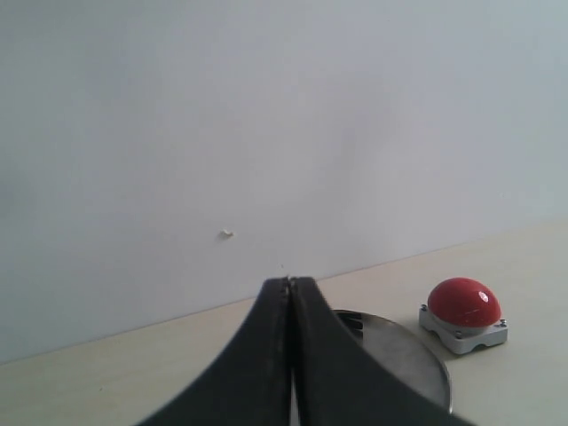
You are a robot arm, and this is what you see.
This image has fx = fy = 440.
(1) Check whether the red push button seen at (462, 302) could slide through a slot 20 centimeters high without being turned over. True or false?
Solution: true
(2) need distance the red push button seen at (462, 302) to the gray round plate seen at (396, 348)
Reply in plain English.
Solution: Best guess: 10.4 centimeters.
